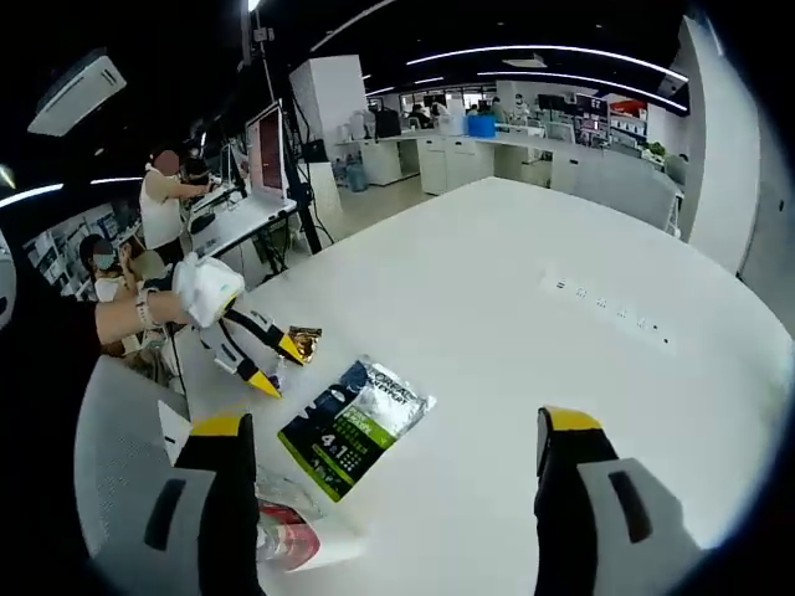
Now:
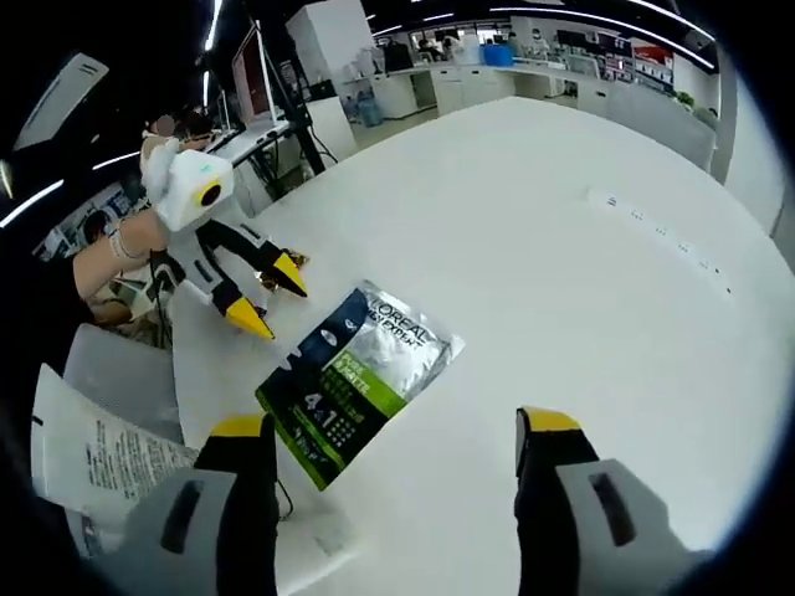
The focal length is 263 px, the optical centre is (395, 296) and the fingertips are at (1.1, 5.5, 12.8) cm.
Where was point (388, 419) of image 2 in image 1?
[384, 451]
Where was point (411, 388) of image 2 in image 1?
[400, 429]
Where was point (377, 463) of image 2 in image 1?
[378, 481]
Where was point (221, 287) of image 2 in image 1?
[243, 364]
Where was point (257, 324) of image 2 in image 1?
[270, 389]
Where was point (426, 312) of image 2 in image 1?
[410, 378]
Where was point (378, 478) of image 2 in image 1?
[379, 492]
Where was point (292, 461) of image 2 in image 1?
[311, 482]
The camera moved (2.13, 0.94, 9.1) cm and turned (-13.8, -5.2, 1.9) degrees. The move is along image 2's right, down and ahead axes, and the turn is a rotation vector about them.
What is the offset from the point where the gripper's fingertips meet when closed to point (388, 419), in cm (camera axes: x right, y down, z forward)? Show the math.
Match in image 1: (384, 451)
Lens distortion: too large to triangulate
Estimated depth ≈ 17.0 cm
Right of the camera ≈ -0.5 cm
Down from the camera ≈ 8.7 cm
Offset = (right, down, depth) - fingertips = (-0.5, 8.7, 17.0) - (1.1, 5.5, 12.8) = (-1.6, 3.2, 4.2) cm
Is that point where the fingertips would close? no
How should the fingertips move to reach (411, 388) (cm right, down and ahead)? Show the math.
Match in image 1: (400, 429)
Lens distortion: too large to triangulate
Estimated depth ≈ 18.0 cm
Right of the camera ≈ 1.2 cm
Down from the camera ≈ 6.5 cm
Offset = (right, down, depth) - fingertips = (1.2, 6.5, 18.0) - (1.1, 5.5, 12.8) = (0.1, 1.0, 5.2) cm
Is that point where the fingertips would close? no
